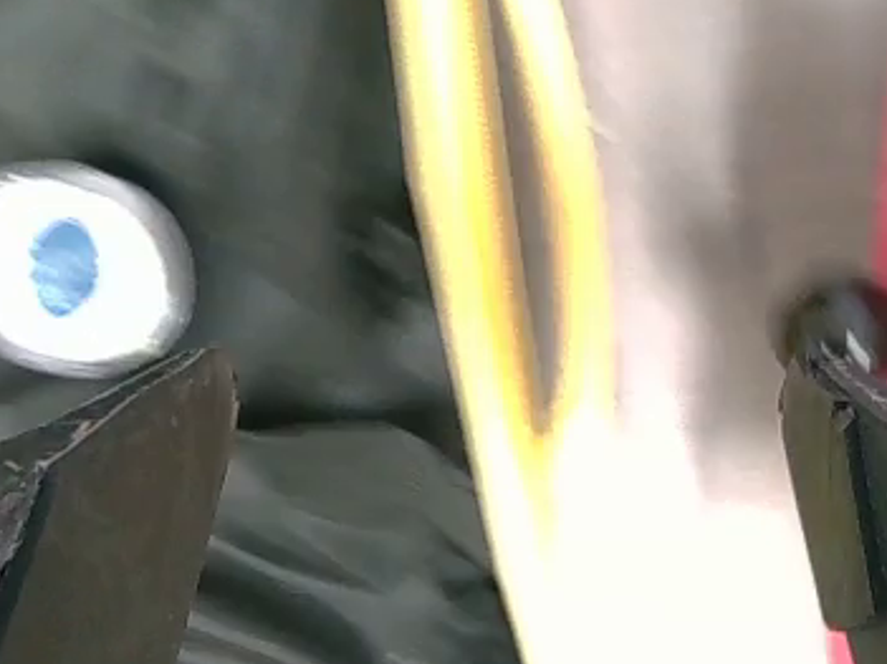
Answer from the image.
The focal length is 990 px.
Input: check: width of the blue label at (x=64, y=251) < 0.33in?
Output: no
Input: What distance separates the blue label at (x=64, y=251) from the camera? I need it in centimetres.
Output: 29.4cm
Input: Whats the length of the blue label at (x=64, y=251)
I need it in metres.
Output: 0.029m
